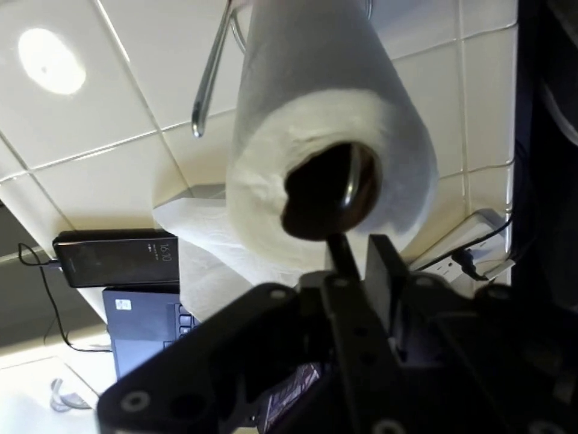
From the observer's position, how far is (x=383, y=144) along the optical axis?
0.520ft

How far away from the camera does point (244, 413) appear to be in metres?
0.11

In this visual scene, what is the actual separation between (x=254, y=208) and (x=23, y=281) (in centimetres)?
79.5

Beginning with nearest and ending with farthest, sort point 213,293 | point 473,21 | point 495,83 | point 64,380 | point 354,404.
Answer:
point 354,404
point 473,21
point 495,83
point 213,293
point 64,380

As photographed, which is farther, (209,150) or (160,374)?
(209,150)

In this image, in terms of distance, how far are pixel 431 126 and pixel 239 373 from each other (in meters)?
0.42

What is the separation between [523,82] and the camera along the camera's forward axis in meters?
0.77

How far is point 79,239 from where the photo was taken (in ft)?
1.70

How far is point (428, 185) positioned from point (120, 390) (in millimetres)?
128

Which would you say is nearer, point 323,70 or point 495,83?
point 323,70

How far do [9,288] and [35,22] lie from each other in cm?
58.5

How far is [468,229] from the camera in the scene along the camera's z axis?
540 mm

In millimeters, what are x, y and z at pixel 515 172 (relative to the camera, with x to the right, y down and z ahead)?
(266, -52, 529)

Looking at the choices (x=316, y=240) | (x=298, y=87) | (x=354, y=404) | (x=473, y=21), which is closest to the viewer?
(x=354, y=404)

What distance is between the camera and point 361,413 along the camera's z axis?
0.07 metres

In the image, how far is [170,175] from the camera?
48.8 centimetres

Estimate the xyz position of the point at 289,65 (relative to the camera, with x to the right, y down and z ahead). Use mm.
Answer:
(0, -59, 172)

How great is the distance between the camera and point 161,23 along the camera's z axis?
1.288 feet

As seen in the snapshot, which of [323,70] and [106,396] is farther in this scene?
[323,70]

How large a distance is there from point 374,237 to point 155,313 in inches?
19.49

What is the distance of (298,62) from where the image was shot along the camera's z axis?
0.564 feet

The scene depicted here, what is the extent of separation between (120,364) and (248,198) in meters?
0.59

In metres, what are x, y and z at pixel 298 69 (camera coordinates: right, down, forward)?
(0.003, -0.056, 0.167)
